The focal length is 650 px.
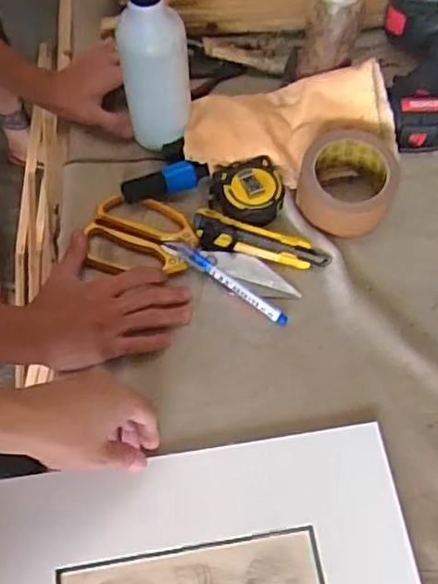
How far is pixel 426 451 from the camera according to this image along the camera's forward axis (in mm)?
568

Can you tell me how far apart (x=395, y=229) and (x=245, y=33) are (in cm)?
33.4

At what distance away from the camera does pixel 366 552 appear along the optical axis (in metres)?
0.530

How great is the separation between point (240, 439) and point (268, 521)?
75 mm

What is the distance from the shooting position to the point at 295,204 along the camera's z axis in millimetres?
704

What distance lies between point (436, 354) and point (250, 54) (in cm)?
43.7

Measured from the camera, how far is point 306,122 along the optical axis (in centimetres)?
73.3

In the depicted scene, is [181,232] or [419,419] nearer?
[419,419]

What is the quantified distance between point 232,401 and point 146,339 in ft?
0.323

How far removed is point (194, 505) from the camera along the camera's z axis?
0.554 metres

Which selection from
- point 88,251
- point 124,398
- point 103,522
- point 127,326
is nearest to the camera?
point 124,398

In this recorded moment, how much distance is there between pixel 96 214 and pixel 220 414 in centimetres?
25.5

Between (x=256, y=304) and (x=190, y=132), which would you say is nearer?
(x=256, y=304)

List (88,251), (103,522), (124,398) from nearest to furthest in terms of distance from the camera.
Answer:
(124,398), (103,522), (88,251)

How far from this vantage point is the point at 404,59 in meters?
0.818

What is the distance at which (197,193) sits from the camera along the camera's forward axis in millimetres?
706

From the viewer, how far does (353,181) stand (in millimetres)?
732

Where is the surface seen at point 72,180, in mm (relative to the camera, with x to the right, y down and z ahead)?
(-160, -122, 733)

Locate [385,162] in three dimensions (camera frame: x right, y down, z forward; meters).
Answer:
(0.177, -0.136, 0.685)

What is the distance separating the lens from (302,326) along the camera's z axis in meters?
0.634

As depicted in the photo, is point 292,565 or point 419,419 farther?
point 419,419

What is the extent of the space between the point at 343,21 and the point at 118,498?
0.516 m

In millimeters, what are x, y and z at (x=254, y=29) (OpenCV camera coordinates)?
(45, -328, 835)
